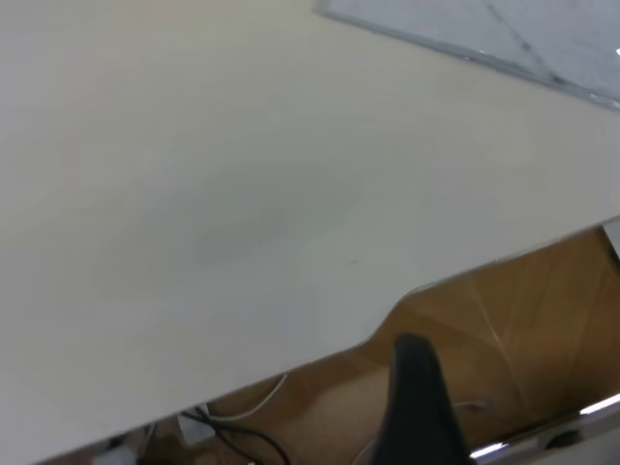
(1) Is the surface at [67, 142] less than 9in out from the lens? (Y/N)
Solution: N
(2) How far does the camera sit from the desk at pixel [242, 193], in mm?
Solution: About 456mm.
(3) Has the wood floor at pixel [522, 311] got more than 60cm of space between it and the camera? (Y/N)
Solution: Y
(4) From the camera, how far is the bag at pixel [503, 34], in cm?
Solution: The camera is 49.9cm from the bag at pixel [503, 34].
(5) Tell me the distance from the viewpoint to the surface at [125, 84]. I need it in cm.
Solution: Roughly 47.9cm.
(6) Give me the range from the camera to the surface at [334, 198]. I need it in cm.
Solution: Depth: 45.6cm.
